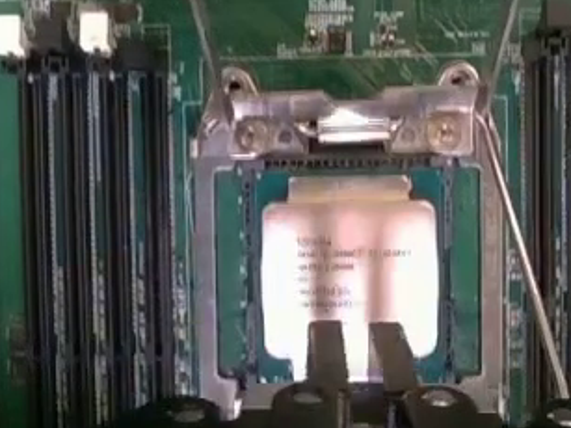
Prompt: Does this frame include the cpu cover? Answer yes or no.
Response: yes

